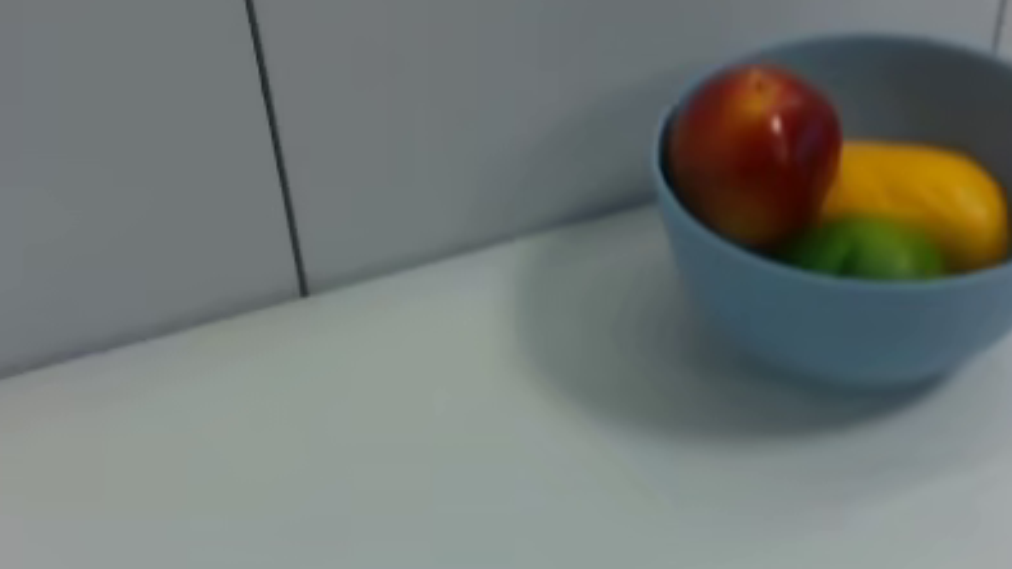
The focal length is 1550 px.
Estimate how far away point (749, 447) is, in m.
0.708
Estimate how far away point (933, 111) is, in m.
0.740
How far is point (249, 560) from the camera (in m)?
0.666
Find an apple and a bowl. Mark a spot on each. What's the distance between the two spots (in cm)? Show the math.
Apple: pixel (757, 139), depth ≈ 65.7 cm
Bowl: pixel (831, 331), depth ≈ 64.4 cm
Difference in the image plane ≈ 8.7 cm
Depth difference = 65.7 - 64.4 = 1.3 cm
Straight-line distance = sqrt(difference in the image plane^2 + depth difference^2) = sqrt(8.7^2 + 1.3^2) = 8.8 cm
